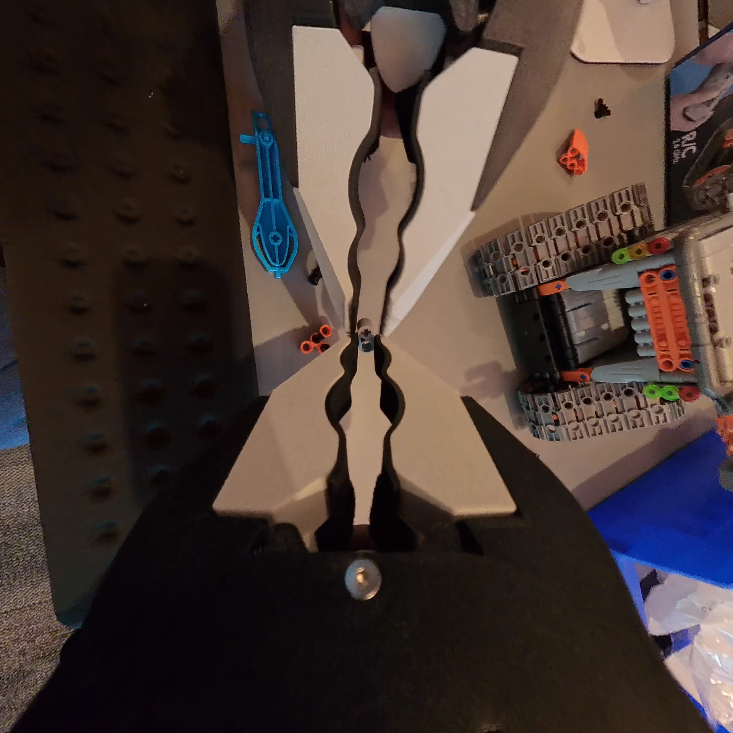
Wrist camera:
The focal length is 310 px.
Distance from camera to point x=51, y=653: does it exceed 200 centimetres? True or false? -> false
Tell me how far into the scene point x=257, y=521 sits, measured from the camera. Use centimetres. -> 6.2
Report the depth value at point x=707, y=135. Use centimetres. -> 29.2
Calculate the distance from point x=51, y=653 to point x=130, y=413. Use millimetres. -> 1139
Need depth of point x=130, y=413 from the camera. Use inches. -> 5.9
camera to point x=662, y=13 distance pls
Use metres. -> 0.314
